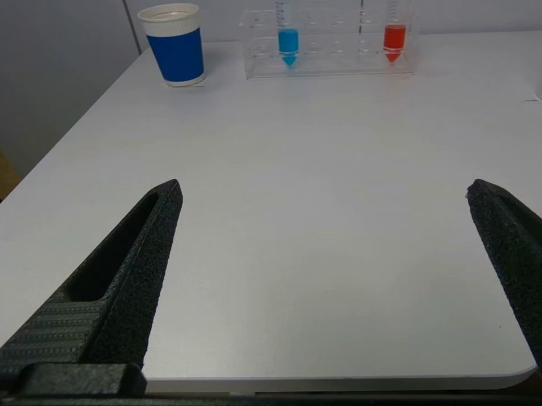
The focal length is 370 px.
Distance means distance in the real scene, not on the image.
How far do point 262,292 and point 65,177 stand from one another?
0.253 metres

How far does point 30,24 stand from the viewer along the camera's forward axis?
70.4cm

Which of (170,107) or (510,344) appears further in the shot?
(170,107)

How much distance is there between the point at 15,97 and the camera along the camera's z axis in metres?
0.827

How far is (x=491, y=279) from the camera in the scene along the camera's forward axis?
242mm

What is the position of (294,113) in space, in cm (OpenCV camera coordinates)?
(3.0, -11.0, 44.6)

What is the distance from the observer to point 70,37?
2.342 feet

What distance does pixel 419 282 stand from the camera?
9.75 inches

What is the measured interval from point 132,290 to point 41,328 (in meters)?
0.019

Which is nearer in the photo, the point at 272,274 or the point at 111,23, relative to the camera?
the point at 272,274

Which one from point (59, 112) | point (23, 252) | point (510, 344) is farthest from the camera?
point (59, 112)

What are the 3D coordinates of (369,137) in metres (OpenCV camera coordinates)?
(0.109, -0.072, 0.392)

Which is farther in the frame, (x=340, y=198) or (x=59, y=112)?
(x=59, y=112)

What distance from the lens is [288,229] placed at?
0.977 feet

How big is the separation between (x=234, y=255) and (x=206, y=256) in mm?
21

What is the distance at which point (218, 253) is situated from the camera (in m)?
0.285

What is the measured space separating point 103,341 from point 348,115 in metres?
0.402

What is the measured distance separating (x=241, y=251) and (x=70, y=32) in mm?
658

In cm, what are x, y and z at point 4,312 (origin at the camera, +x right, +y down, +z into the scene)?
(-18.3, 7.6, 26.3)

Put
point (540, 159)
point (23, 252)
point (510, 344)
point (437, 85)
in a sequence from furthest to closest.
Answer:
point (437, 85) > point (540, 159) > point (23, 252) > point (510, 344)

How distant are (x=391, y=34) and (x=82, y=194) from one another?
1.435ft

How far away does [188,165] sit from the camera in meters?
0.377

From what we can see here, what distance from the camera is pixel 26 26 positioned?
0.708 metres
